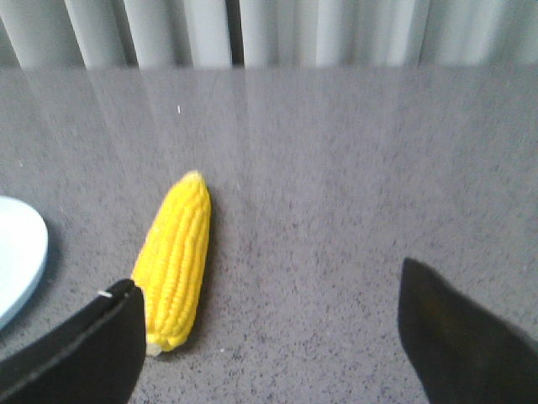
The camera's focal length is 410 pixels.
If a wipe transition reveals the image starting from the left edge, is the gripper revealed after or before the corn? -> After
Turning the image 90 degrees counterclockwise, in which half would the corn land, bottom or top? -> Bottom
